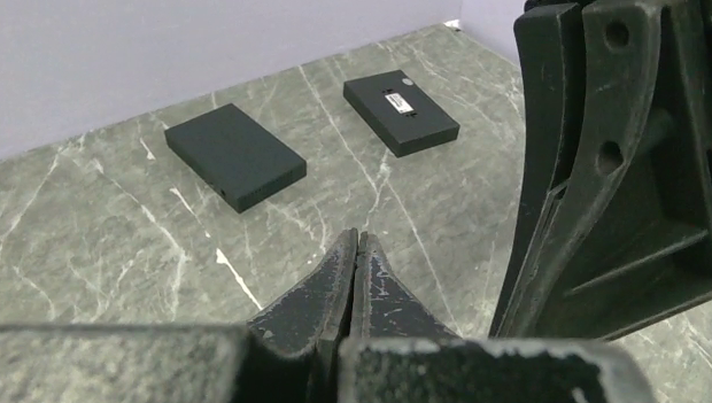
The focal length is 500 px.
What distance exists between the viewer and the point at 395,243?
552mm

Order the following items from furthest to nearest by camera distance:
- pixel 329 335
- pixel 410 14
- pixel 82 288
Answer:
pixel 410 14 > pixel 82 288 > pixel 329 335

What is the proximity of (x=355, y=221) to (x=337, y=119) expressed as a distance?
19.4cm

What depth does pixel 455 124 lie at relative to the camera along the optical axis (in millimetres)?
676

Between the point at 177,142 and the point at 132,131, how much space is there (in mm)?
92

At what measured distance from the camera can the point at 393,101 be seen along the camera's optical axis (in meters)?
0.705

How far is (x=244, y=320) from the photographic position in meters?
0.476

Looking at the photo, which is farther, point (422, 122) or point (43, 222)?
point (422, 122)

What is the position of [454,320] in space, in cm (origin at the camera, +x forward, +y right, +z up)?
(48.7, 9.7, -11.7)

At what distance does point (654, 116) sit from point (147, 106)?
682mm

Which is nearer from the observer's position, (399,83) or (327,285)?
(327,285)

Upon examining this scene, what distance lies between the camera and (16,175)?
0.594 m

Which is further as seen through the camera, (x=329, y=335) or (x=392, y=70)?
(x=392, y=70)

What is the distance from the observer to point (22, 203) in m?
0.565

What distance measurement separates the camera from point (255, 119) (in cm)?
69.4

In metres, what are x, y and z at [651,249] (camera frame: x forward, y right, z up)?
(0.149, 0.092, -0.015)

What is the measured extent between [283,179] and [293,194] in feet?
0.071

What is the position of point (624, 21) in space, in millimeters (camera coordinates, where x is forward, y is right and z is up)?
(121, 68, 46)

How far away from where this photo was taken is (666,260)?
159mm

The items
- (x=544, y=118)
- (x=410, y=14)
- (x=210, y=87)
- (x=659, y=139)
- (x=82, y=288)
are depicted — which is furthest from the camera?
(x=410, y=14)

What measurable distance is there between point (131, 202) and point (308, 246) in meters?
0.210

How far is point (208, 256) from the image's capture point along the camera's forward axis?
52.7 cm

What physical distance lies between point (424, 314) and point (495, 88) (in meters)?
0.765
